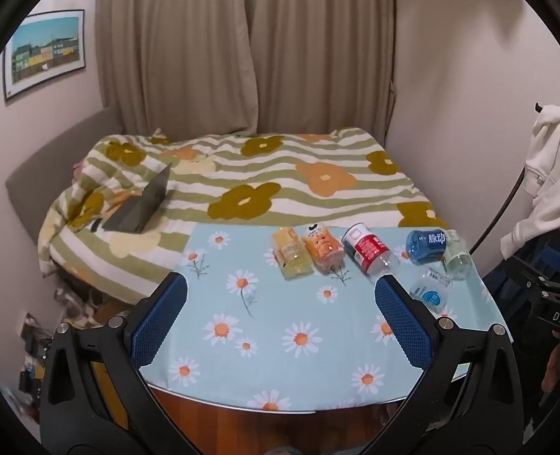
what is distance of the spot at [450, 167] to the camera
32.3in

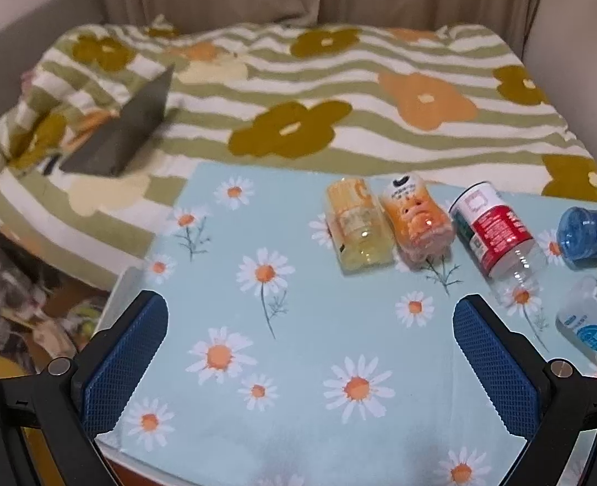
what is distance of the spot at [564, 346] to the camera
10.8in

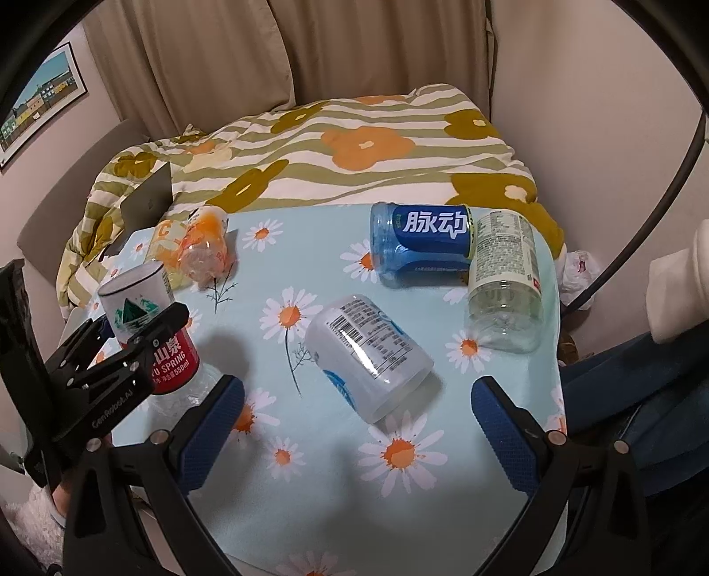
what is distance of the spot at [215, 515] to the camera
6.1in

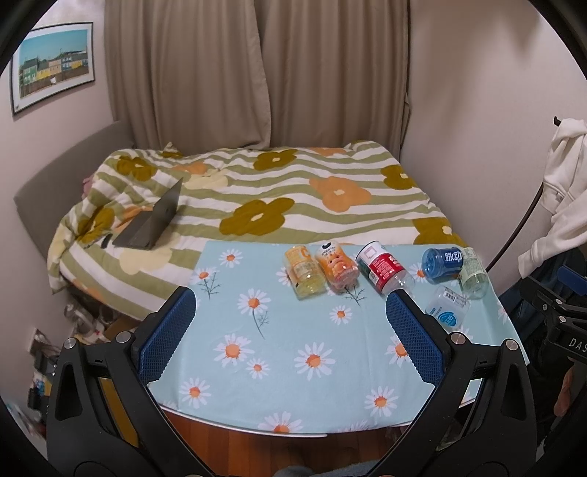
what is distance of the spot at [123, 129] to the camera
49.8in

